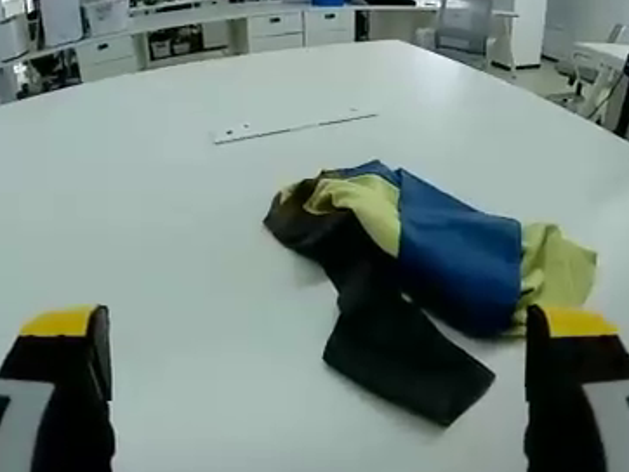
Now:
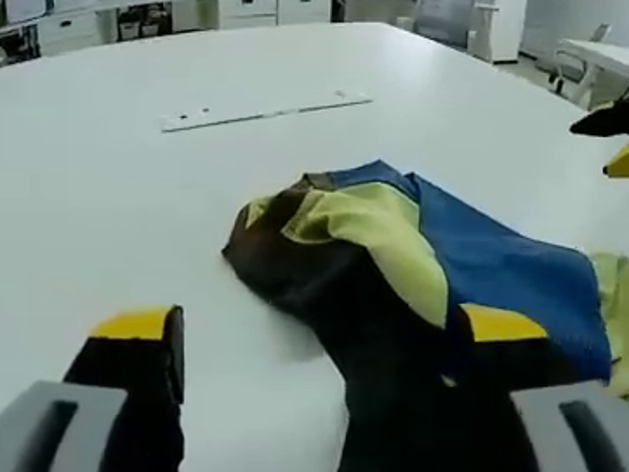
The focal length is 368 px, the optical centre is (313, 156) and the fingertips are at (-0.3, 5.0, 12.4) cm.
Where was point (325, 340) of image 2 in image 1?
[327, 269]
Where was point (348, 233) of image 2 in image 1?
[343, 203]
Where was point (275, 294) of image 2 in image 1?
[295, 242]
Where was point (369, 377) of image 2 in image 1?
[352, 287]
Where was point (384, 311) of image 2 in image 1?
[365, 249]
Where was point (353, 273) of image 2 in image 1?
[343, 226]
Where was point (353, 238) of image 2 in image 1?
[346, 205]
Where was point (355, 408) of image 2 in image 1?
[343, 308]
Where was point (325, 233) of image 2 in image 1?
[331, 205]
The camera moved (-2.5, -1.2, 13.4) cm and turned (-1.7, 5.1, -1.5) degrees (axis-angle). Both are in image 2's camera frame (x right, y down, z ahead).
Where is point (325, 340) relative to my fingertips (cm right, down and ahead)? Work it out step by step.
Match in image 1: (327, 269)
Lens distortion: too large to triangulate
Estimated depth ≈ 19.5 cm
Right of the camera ≈ 0.7 cm
Down from the camera ≈ 10.8 cm
From the fingertips = (right, down, depth) − fingertips = (0.7, 10.8, 19.5) − (-0.3, 5.0, 12.4) = (1.0, 5.8, 7.1) cm
Is that point where the fingertips would close? no
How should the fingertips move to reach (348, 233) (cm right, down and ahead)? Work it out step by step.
Match in image 1: (343, 203)
Lens distortion: small
Corrected for the turn = (343, 203) rotated by (1.7, -5.1, 1.5) degrees = (309, 192)
Disparity in y = 192 − 233 = -41 px
Pixels from centre = 192 − 156 = 36 px
Depth = (focal length × move down − pixels from centre × move ahead) ÷ disparity = (368 × (-1.2) − 36 × 13.4) ÷ (-41) = (-441.6 − 482.4) ÷ (-41) = -924 ÷ (-41) = 22.5 cm
Right of the camera = (x − centre x) × depth ÷ focal length = (348 − 313) × 22.5 ÷ 368 = 2.1 cm
Down from the camera = (y − centre y) × depth ÷ focal length = (233 − 156) × 22.5 ÷ 368 = 4.7 cm
From the fingertips = (right, down, depth) − fingertips = (2.1, 4.7, 22.5) − (-0.3, 5.0, 12.4) = (2.4, -0.3, 10.1) cm
Is that point where the fingertips would close? no
